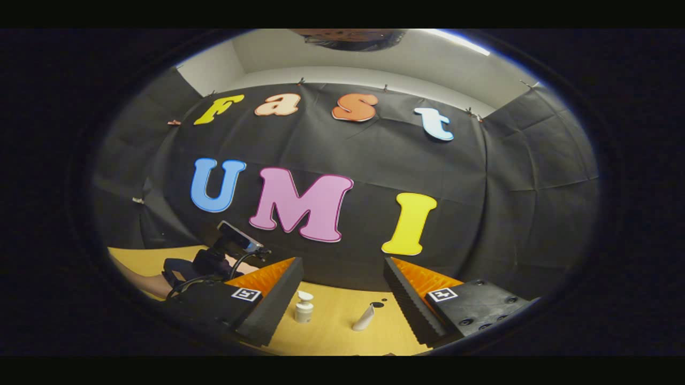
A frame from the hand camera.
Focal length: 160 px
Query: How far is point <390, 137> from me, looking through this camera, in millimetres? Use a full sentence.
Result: The depth of point <390, 137> is 589mm.
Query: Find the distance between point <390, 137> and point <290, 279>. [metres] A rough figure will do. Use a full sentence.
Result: Point <290, 279> lies at a distance from point <390, 137> of about 0.66m.
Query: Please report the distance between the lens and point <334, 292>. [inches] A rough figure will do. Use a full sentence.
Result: Looking through the camera, point <334, 292> is about 25in away.
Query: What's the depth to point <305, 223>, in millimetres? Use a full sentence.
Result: From the viewpoint of this photo, point <305, 223> is 582mm away.
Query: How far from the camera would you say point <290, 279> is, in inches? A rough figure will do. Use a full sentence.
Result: Measured from the camera, point <290, 279> is 4in away.
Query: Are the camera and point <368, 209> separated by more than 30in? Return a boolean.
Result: false
